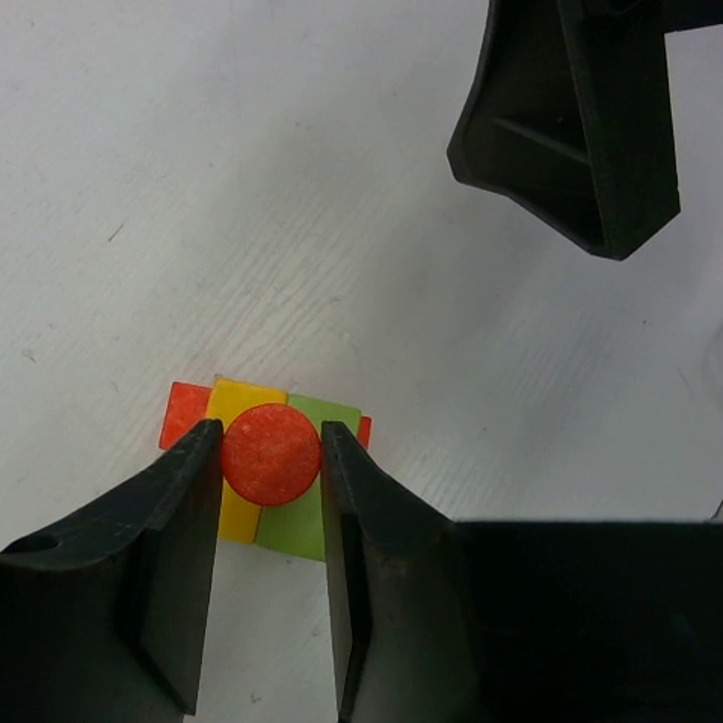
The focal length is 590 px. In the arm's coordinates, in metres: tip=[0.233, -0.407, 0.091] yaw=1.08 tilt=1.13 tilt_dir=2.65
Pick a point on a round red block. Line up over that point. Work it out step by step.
Round red block: pixel (270, 458)
Spot straight below the gripper: (265, 464)
Offset right in the picture ≈ 0.001 m
Offset up in the picture ≈ 0.002 m
Picture right, in the arm's axes = (cos(yaw), sin(yaw)) = (cos(1.08), sin(1.08)) = (0.471, 0.882)
Picture up, in the arm's axes = (-sin(yaw), cos(yaw)) = (-0.882, 0.471)
Move = offset right × picture right + offset up × picture up = 0.001 × (0.471, 0.882) + 0.002 × (-0.882, 0.471) = (-0.001, 0.002) m
Goal = tip + move = (0.233, -0.407) + (-0.001, 0.002) = (0.232, -0.405) m
Distance to move = √((-0.001)² + 0.002²) = 0.002 m
Lined up already (within 0.02 m)? 0.002 < 0.02, so yes
